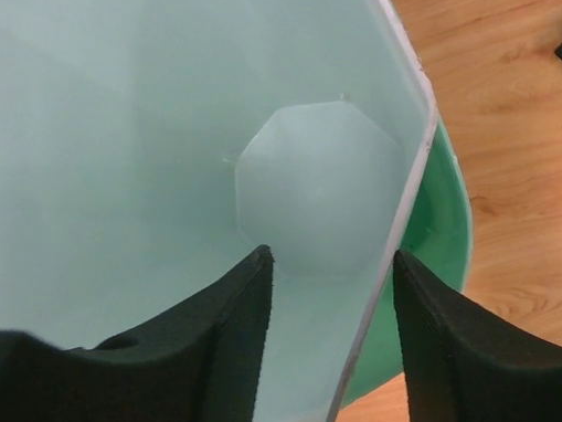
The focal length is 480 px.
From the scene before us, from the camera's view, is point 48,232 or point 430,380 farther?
point 48,232

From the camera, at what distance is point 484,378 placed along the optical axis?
0.059 meters

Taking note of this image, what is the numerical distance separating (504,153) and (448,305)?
0.311 metres

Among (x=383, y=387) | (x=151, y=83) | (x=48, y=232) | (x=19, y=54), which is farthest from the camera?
(x=383, y=387)

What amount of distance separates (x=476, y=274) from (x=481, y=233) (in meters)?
0.033

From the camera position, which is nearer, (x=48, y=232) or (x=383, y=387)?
(x=48, y=232)

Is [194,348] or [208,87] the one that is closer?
[194,348]

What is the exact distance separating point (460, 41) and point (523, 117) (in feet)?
0.265

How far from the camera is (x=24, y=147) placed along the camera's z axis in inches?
9.69

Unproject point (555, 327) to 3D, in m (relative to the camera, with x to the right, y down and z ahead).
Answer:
(0.212, 0.090, 0.348)

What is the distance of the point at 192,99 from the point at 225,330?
0.243 meters

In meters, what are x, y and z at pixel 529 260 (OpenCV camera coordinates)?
(0.194, 0.039, 0.355)

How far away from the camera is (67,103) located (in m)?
0.256

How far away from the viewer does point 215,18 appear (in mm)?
260

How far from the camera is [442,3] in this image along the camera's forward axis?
0.378m

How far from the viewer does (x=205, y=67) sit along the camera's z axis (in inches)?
11.59

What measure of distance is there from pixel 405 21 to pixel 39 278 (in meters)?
0.327

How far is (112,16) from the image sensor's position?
0.785 ft

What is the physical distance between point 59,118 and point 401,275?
0.205 metres

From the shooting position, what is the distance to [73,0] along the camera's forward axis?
0.223 meters

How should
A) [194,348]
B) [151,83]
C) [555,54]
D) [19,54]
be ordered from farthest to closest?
[555,54] → [151,83] → [19,54] → [194,348]

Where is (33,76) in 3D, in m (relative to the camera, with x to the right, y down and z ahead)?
(-0.116, -0.064, 0.236)

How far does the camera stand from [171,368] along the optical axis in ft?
0.207
